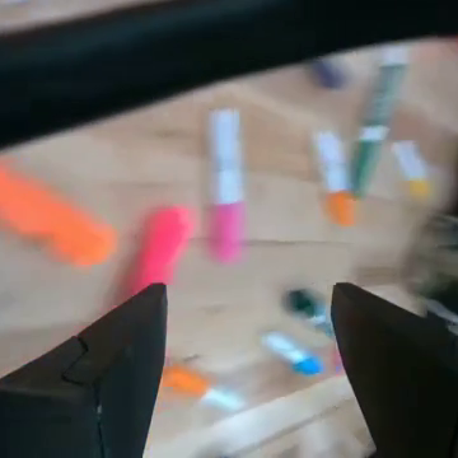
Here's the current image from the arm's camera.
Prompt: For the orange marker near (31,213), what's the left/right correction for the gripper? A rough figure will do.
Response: 8 cm left

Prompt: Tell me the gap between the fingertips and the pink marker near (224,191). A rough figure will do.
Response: around 13 cm

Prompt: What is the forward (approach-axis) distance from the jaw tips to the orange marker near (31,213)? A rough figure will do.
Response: around 5 cm

